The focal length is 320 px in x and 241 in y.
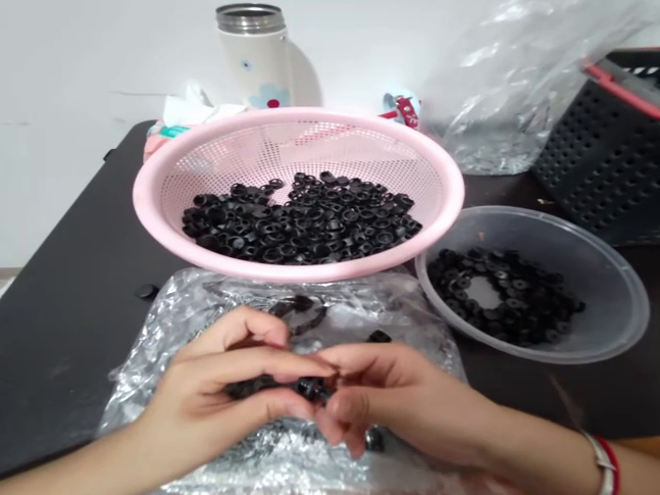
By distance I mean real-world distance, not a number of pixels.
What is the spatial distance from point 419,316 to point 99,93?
1.109 m

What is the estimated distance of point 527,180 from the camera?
1.422 feet

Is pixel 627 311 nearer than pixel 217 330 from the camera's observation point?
No

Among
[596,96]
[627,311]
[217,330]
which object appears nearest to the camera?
[217,330]

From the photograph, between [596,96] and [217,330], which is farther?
[596,96]

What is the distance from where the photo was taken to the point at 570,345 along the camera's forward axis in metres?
0.244

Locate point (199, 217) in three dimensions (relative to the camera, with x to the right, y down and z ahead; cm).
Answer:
(-12.6, -3.9, 31.7)

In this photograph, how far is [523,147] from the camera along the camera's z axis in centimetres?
42.9

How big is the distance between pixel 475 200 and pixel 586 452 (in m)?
0.329

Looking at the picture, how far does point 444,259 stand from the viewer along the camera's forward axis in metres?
0.312

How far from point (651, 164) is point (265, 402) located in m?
0.390

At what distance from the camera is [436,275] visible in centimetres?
30.4

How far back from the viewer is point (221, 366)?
0.567 feet

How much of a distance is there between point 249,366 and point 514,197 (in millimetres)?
406

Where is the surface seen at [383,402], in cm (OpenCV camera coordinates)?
(2.9, 10.9, 17.7)

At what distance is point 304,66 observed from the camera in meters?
0.417

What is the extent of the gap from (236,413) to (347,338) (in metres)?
0.126

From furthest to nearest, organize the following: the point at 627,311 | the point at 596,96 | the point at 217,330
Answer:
the point at 596,96, the point at 627,311, the point at 217,330

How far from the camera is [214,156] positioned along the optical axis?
402mm

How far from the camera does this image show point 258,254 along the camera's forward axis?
0.930ft

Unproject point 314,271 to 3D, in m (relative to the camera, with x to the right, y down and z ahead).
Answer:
(-0.010, 0.021, 0.220)

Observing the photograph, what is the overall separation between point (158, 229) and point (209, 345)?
122mm
